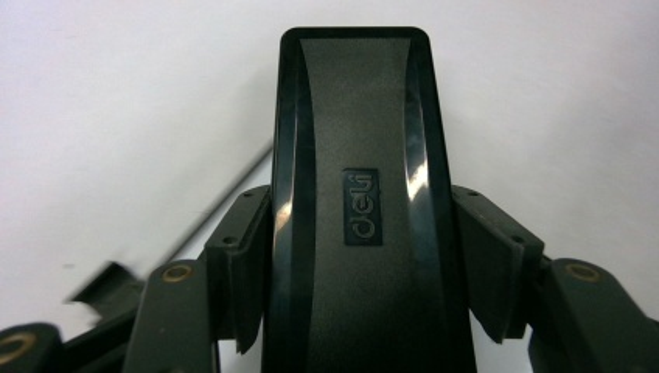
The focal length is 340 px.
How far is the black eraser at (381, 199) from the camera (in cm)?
8.5
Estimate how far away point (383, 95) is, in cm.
9.4
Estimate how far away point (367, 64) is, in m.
0.097
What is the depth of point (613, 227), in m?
0.121
